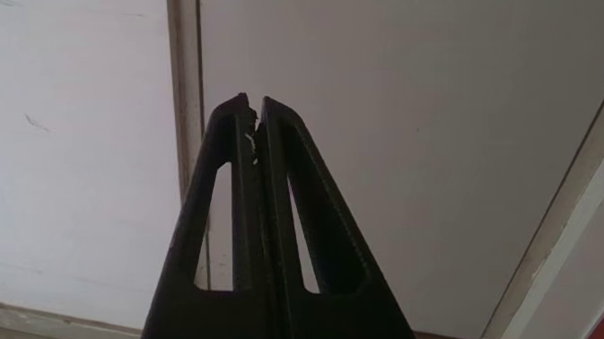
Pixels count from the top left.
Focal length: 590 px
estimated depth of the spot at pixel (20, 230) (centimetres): 104.6
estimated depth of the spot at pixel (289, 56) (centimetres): 77.6
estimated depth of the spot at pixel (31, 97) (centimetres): 82.8
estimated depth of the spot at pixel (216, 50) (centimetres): 78.1
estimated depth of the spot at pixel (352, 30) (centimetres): 74.4
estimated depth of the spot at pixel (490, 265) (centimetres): 100.9
